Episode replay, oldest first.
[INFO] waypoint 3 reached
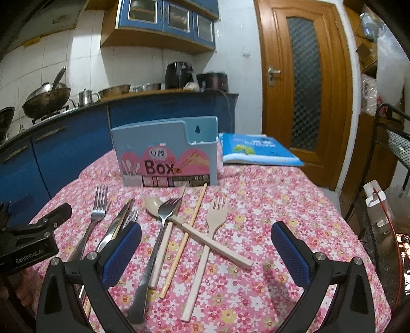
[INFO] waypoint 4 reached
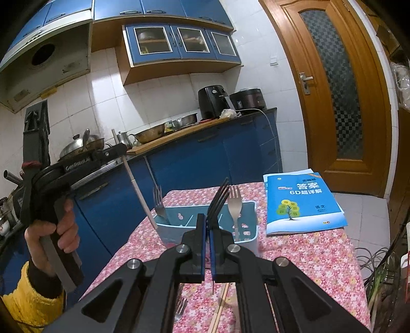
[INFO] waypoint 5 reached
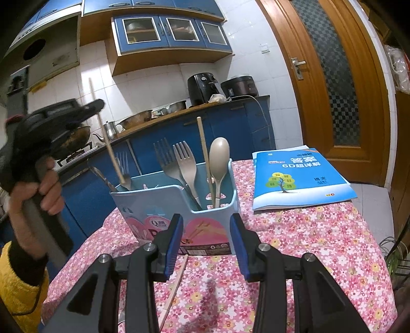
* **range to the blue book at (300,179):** 273 millimeters
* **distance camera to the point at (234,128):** 1010 millimeters
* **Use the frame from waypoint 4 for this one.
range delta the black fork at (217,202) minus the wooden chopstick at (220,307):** -69 millimeters
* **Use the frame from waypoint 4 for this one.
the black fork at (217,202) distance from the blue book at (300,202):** 333 millimeters
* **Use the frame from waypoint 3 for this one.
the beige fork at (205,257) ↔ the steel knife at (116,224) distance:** 120 millimeters
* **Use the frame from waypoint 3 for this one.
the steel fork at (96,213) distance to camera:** 194 millimeters
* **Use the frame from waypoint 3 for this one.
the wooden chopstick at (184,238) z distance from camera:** 164 millimeters
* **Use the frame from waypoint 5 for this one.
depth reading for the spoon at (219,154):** 195 millimeters
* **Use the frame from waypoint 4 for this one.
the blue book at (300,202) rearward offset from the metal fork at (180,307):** 152 millimeters
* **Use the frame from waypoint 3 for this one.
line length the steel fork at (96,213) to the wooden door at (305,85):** 1503 millimeters
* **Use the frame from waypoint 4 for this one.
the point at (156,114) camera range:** 1158 millimeters
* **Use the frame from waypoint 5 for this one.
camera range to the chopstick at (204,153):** 203 millimeters
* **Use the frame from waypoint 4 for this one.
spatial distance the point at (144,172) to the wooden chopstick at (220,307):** 625 millimeters
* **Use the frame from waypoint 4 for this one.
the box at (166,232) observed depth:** 266 millimeters
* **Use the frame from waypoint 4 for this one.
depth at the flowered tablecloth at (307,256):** 225 millimeters
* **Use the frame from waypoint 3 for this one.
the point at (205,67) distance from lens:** 1436 millimeters
